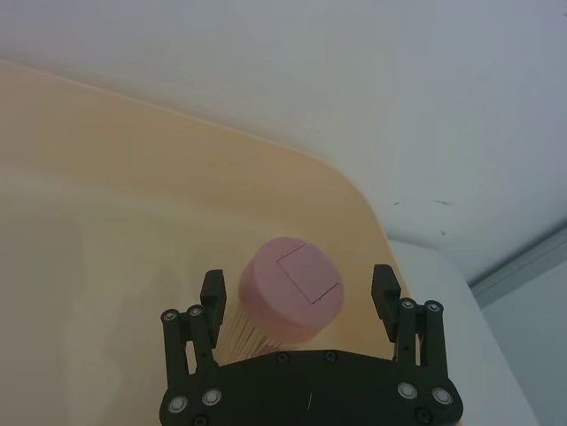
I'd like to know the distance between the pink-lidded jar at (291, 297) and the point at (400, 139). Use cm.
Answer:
17.0 centimetres
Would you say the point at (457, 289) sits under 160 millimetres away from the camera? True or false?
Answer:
false
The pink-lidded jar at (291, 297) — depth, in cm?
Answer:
15.0 centimetres
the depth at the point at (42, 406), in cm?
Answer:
14.7 centimetres
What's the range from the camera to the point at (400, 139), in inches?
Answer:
10.4 inches
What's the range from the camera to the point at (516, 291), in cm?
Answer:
43.1 centimetres
